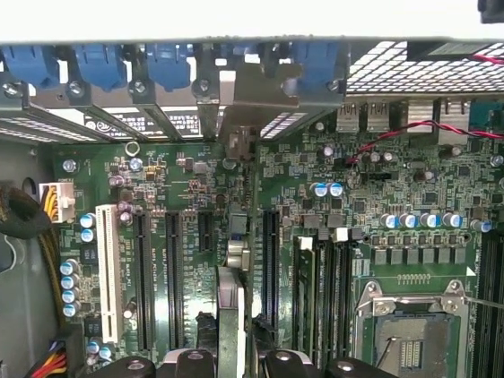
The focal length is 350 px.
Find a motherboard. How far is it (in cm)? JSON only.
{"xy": [355, 255], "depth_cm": 22.9}
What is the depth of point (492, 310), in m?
0.23
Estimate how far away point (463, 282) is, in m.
0.23
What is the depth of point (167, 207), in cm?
22.4
